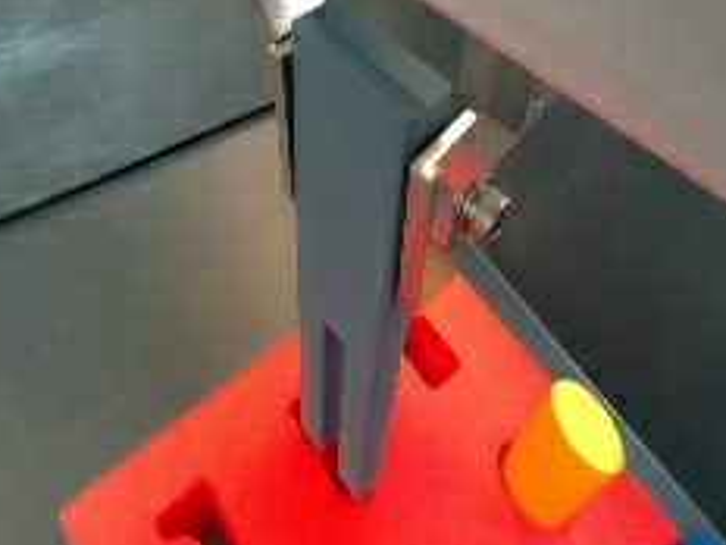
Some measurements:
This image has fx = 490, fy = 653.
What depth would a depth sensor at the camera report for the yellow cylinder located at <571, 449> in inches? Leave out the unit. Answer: 7.9
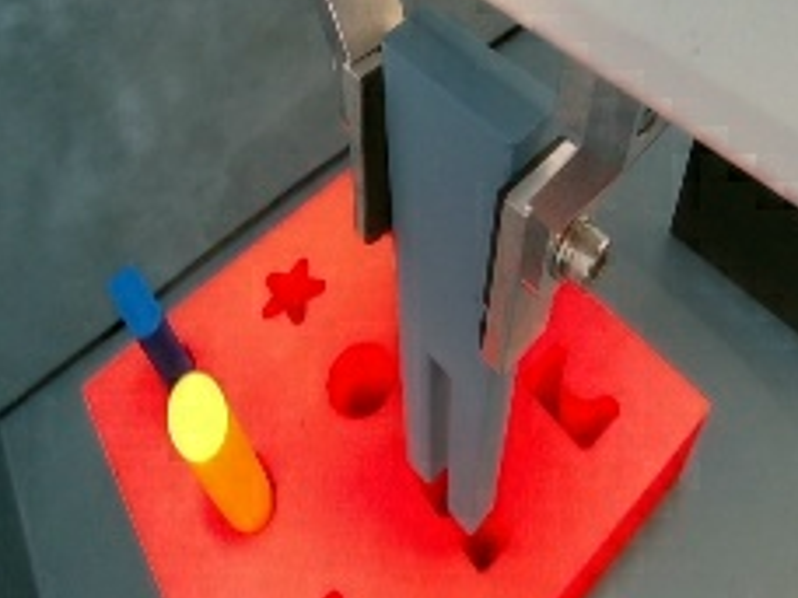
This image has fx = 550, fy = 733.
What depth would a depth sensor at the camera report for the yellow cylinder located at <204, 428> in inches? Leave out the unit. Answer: 8.5
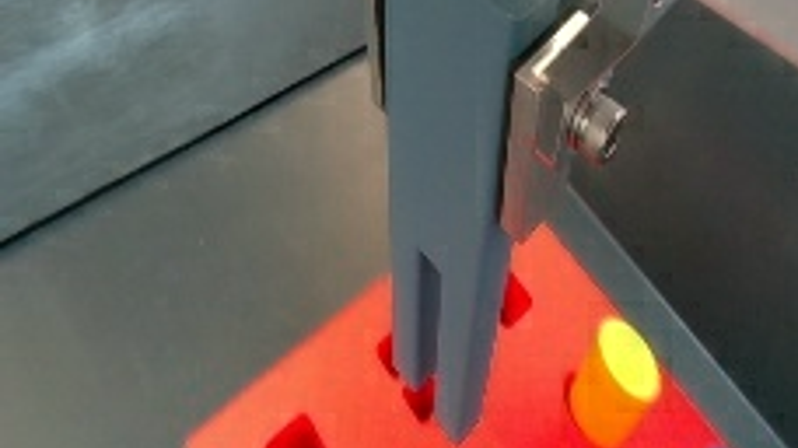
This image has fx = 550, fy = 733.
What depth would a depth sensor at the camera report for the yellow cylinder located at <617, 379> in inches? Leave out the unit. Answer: 10.1
